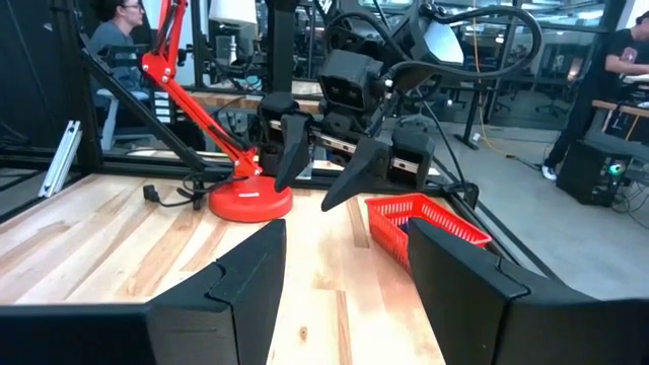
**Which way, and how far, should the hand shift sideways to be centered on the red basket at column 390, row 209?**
Right: 10.1 centimeters.

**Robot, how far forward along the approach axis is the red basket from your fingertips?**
39.8 centimeters.

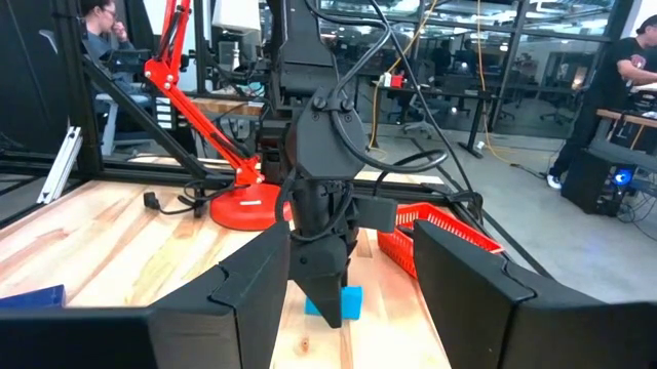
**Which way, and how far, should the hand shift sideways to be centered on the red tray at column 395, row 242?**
Right: 8.6 centimeters.

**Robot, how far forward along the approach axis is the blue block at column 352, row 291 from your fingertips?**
20.3 centimeters.

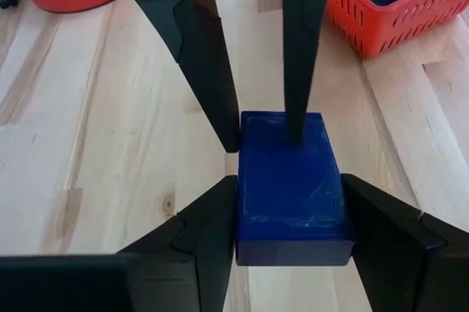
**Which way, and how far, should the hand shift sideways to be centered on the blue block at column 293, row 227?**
Left: 0.3 centimeters.

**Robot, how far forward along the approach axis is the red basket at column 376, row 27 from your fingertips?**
10.9 centimeters.

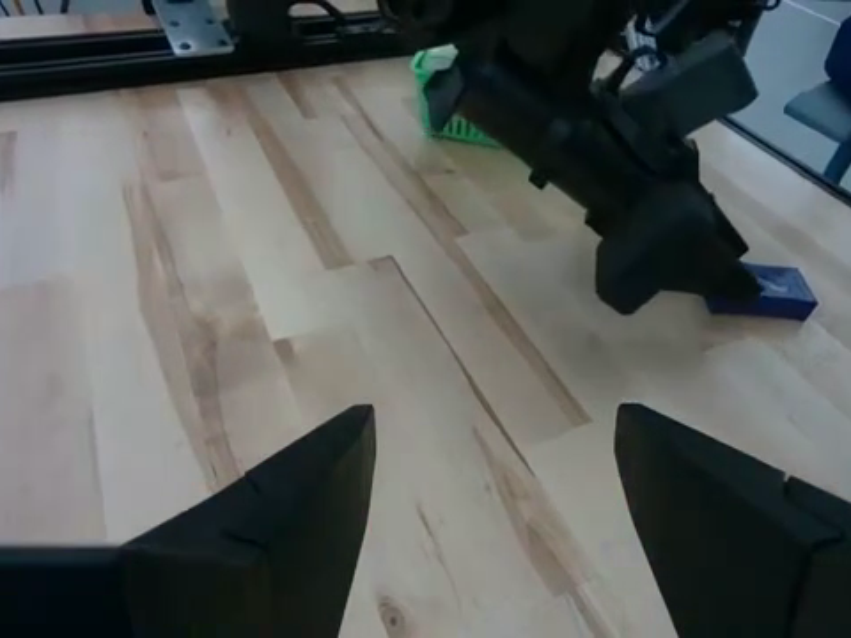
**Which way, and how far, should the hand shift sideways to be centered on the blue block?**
Right: 19.4 centimeters.

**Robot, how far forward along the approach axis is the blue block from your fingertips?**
23.3 centimeters.

